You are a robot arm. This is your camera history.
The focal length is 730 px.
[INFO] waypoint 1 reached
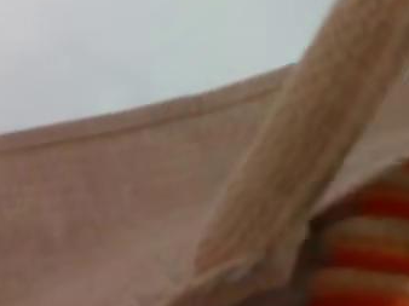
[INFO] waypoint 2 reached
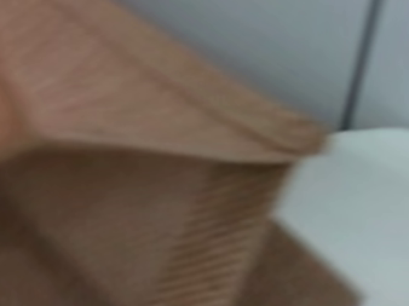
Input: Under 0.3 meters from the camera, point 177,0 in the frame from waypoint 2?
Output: No
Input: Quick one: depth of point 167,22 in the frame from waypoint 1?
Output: Approximately 0.420 meters
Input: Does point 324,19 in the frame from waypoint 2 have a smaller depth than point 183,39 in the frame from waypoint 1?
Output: Yes
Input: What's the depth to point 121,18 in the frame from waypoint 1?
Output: Approximately 0.423 meters
